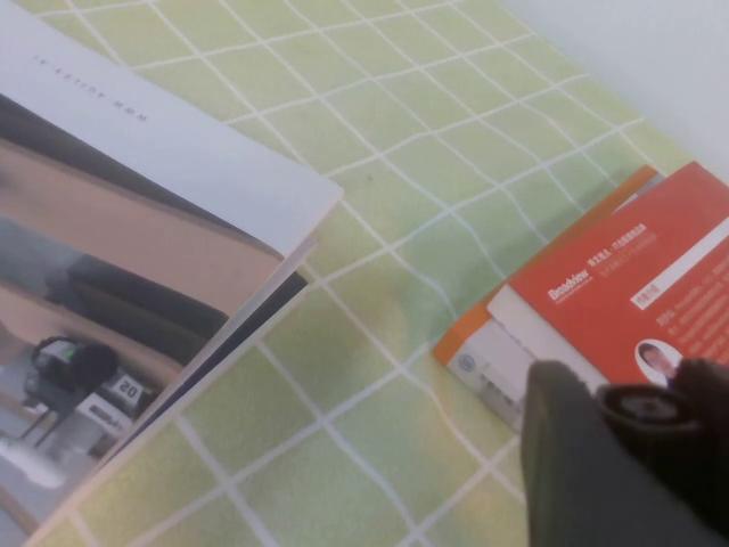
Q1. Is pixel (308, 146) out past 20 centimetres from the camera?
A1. yes

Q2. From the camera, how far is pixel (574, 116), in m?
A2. 0.430 metres

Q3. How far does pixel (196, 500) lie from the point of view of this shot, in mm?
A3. 208 millimetres

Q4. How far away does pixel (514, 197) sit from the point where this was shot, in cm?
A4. 35.7 centimetres

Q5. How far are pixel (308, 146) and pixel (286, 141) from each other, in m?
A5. 0.011 metres

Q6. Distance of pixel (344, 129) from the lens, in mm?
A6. 353 millimetres

